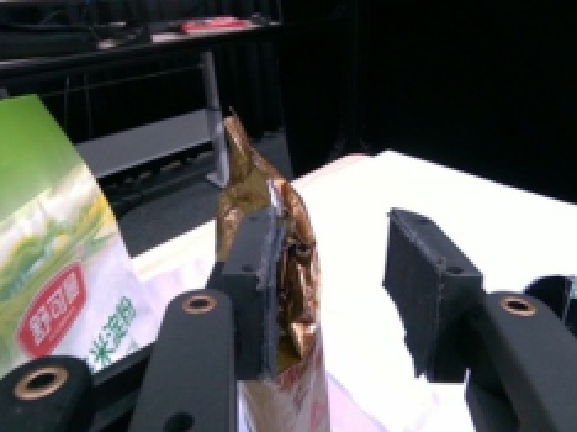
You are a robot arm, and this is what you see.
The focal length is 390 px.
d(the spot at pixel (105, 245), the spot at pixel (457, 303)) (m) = 0.142
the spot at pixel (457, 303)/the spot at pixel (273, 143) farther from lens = spot at pixel (273, 143)
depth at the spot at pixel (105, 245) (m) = 0.164
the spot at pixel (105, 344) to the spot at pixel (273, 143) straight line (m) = 2.317
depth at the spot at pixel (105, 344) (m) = 0.147
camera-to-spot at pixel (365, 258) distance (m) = 0.366
